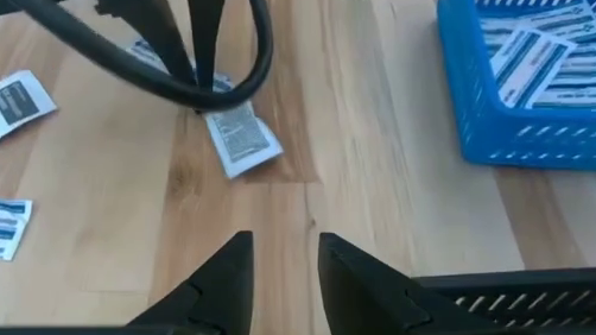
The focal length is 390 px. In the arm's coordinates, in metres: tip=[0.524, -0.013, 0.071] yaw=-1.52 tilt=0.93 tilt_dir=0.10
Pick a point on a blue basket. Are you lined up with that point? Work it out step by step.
Blue basket: at (534, 96)
Spot straight below the gripper: (286, 313)
Gap right in the image ~ 0.146 m
Gap up in the image ~ 0.113 m
Image right, in the arm's axes = (cos(yaw), sin(yaw)) = (cos(-1.52), sin(-1.52)) = (0.051, -0.999)
Image up, in the arm's axes = (-sin(yaw), cos(yaw)) = (0.999, 0.051)
Move = gap right * image right + gap up * image up = 0.146 * (0.051, -0.999) + 0.113 * (0.999, 0.051) = (0.120, -0.140) m
Target = tip + move = (0.524, -0.013) + (0.120, -0.140) = (0.644, -0.153) m
Distance to move = sqrt(0.120**2 + (-0.140)**2) = 0.184 m
Lined up (within 0.02 m)? 0.184 >= 0.02, so no
